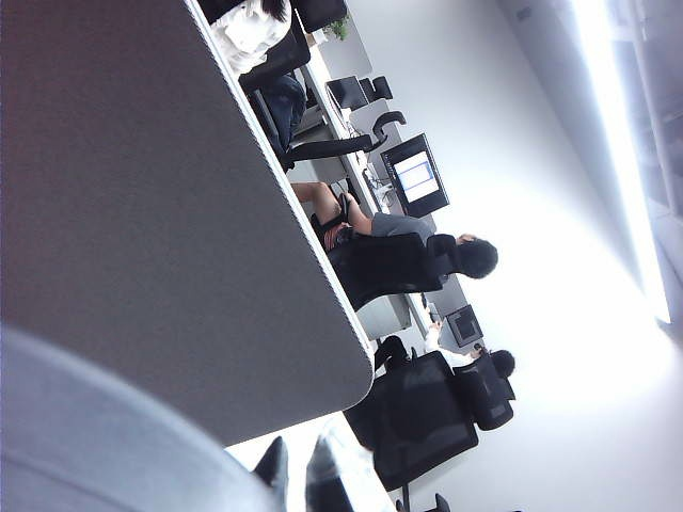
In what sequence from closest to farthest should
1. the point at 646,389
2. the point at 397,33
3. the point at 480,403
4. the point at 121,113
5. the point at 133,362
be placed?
the point at 121,113
the point at 133,362
the point at 480,403
the point at 646,389
the point at 397,33

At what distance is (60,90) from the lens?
0.275 m

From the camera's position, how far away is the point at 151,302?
1.068 ft

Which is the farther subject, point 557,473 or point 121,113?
point 557,473

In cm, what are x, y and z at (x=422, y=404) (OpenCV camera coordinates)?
(30.3, 61.2, 197.7)

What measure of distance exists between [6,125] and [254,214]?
0.151 meters

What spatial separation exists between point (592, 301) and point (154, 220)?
146.15 inches

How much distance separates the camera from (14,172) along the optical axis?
0.966 ft

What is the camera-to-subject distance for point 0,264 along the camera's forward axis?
0.319 metres

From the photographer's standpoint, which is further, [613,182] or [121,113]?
[613,182]

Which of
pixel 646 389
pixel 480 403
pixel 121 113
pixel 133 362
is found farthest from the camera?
pixel 646 389

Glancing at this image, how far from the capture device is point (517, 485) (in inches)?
131.73

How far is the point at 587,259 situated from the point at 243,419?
144.03 inches

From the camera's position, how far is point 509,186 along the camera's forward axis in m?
3.730

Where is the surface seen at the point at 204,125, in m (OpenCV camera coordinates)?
(-0.082, -0.074, 0.279)

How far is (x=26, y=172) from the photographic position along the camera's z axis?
294mm

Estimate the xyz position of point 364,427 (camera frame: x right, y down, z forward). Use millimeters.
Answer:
(68, 694, 1955)

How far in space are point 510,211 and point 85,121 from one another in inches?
145.58

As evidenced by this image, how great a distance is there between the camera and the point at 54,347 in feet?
1.129

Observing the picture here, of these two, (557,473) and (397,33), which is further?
(397,33)

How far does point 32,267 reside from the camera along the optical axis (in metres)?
0.319

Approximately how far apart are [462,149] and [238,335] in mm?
3764

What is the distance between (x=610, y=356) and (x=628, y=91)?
69.76 inches
